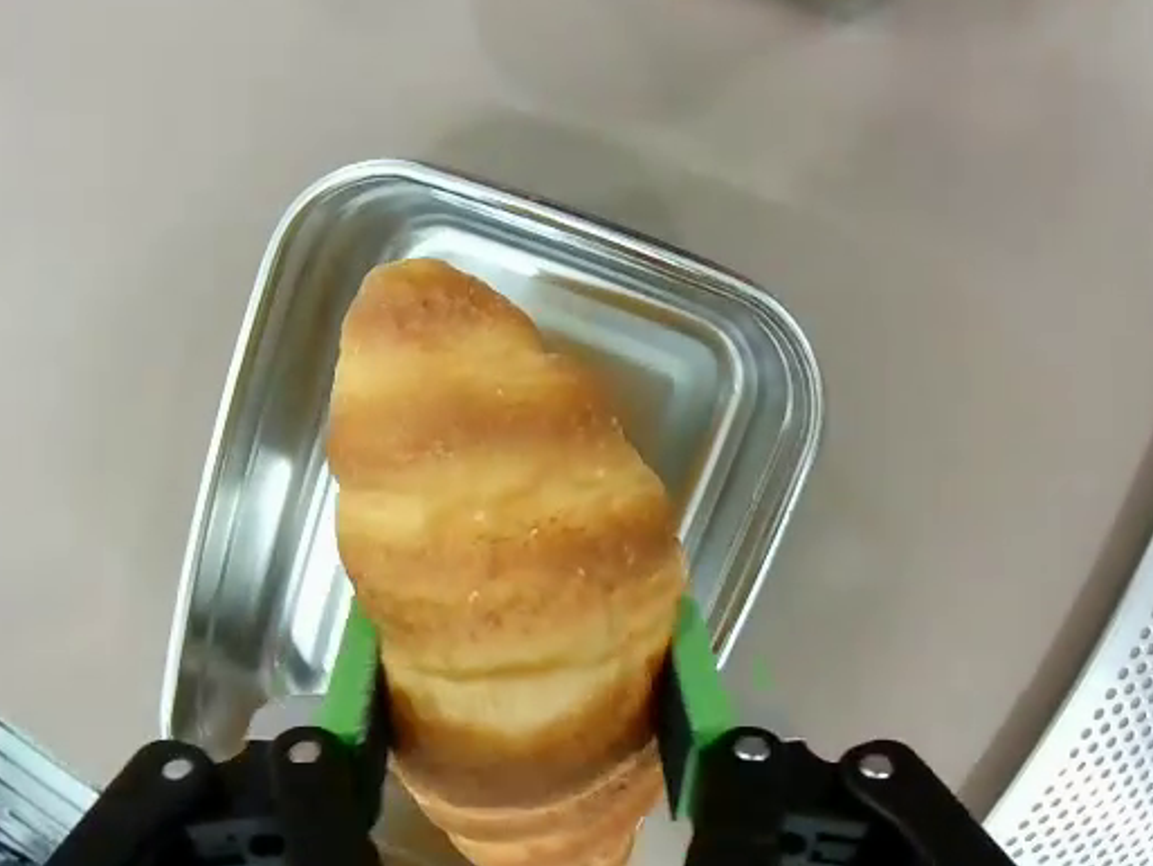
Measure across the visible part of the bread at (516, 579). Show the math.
Actual span ≈ 5.0 cm
Opposite edges: (359, 604), (681, 553)
Apparent span = sqrt((681 - 359)^2 + (604 - 553)^2) = 326 px
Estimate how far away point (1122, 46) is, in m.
0.184
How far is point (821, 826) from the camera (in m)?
0.087
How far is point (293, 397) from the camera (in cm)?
20.7
